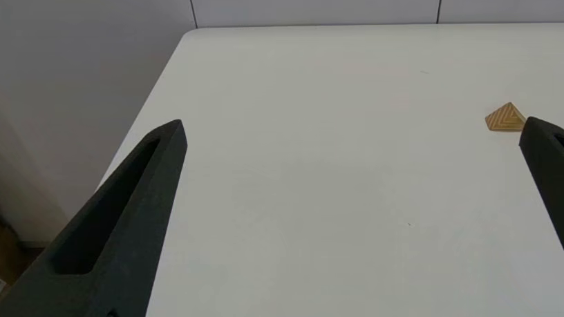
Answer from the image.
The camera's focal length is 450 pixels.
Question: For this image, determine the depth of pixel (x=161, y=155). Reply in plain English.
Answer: Close to 10.3 cm.

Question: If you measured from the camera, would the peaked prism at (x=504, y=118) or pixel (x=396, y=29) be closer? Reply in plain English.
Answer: The peaked prism at (x=504, y=118) is in front.

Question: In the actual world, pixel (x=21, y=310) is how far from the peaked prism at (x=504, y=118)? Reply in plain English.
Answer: Close to 51.5 cm.

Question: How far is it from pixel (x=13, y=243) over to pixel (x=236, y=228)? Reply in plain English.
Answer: About 116.0 cm.

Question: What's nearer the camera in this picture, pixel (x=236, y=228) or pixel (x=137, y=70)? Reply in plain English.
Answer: Pixel (x=236, y=228), it seems.

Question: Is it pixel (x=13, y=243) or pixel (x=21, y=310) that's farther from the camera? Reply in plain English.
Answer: Pixel (x=13, y=243), it's more distant.

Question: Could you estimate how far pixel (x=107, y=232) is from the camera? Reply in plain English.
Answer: 8.8 cm from the camera.

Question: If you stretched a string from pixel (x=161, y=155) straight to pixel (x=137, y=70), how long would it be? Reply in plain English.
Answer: Estimated: 78.4 cm.

